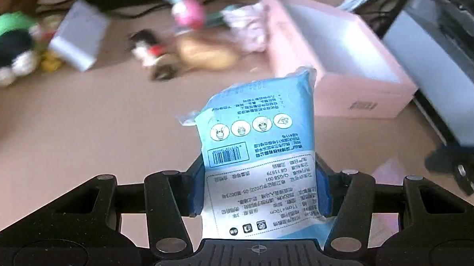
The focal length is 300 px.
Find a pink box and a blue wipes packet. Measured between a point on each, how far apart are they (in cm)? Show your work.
Pink box: at (361, 80), depth ≈ 33.9 cm
Blue wipes packet: at (256, 130), depth ≈ 12.9 cm
Gap across the image ≈ 12.7 cm
Depth gap = 33.9 − 12.9 = 21.0 cm
Total distance = √(gap across the image² + depth gap²) = √(12.7² + 21.0²) = 24.5 cm
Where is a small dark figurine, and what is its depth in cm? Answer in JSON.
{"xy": [163, 66], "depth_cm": 29.1}
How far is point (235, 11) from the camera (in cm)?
37.8
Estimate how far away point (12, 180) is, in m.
0.160
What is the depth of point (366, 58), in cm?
49.2
